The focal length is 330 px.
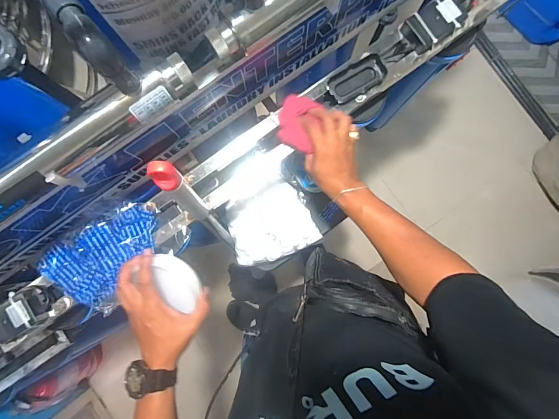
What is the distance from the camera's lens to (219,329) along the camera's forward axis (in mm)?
1583

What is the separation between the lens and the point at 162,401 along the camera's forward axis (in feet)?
1.532

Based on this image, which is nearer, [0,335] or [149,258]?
[149,258]

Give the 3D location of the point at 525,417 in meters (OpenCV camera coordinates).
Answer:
(0.166, 0.141, 0.230)

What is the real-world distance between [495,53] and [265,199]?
1767mm

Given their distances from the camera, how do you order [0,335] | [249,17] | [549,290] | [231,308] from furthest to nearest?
1. [231,308]
2. [549,290]
3. [0,335]
4. [249,17]

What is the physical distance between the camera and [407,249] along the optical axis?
0.501 meters

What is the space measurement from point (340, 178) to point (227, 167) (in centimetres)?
22.6

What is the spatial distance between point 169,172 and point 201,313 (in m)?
0.236

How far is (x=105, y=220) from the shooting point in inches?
23.21

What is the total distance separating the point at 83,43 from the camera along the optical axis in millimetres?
304

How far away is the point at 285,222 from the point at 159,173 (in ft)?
1.434

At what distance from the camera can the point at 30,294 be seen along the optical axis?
1.907 feet

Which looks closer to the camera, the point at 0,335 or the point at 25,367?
the point at 0,335

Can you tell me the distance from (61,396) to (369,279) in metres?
1.357

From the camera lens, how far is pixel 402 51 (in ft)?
2.131

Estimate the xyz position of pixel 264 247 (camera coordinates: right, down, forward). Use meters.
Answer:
(-0.036, 0.088, 0.774)

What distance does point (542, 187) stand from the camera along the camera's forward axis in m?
1.714

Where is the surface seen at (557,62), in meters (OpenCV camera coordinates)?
(1.541, -0.815, 1.874)

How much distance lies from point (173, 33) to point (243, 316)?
4.384ft

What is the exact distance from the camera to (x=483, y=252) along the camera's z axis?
147.3 centimetres

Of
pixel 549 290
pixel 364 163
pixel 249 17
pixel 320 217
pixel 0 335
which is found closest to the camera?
pixel 249 17

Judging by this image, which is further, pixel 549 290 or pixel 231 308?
pixel 231 308
